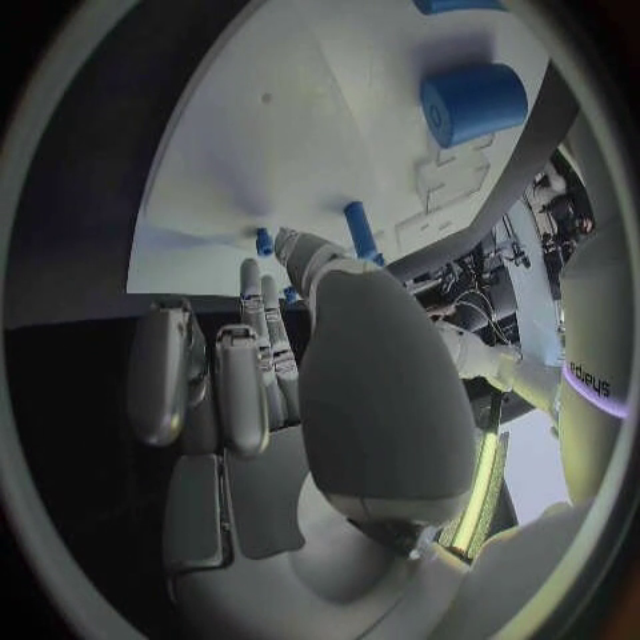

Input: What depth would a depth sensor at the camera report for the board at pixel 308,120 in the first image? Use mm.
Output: Around 69 millimeters
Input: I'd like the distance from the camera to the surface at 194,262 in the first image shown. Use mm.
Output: Around 134 millimeters
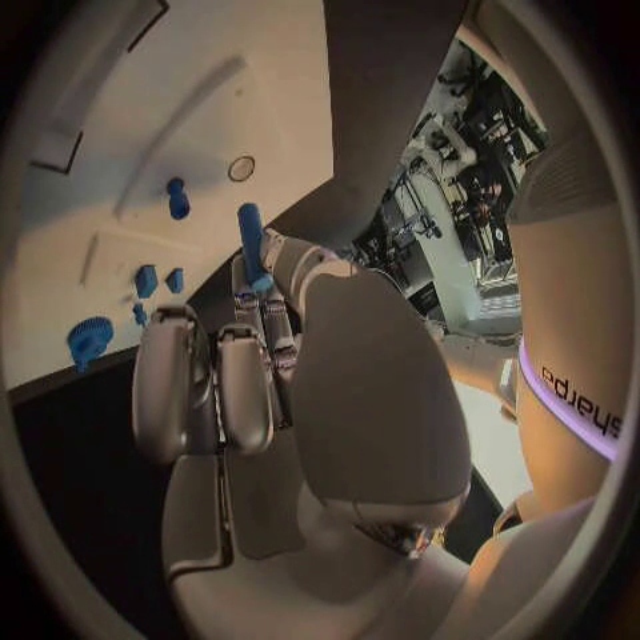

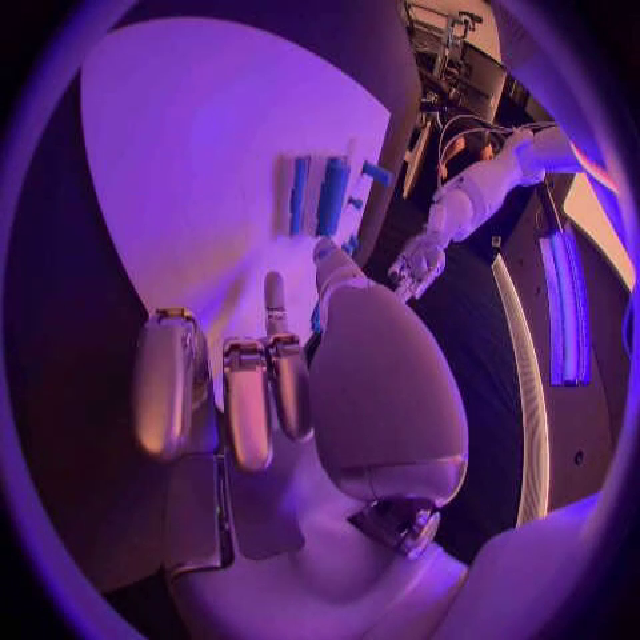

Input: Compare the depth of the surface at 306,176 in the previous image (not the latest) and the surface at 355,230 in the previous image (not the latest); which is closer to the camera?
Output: The surface at 306,176 in the previous image (not the latest)
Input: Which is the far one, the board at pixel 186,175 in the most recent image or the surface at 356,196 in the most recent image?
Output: The surface at 356,196 in the most recent image
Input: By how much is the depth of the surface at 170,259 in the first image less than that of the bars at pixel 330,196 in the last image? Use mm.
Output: 32 millimeters
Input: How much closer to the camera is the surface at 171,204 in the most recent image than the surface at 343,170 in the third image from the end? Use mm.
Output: 40 millimeters
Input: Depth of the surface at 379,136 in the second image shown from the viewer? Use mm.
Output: Around 173 millimeters
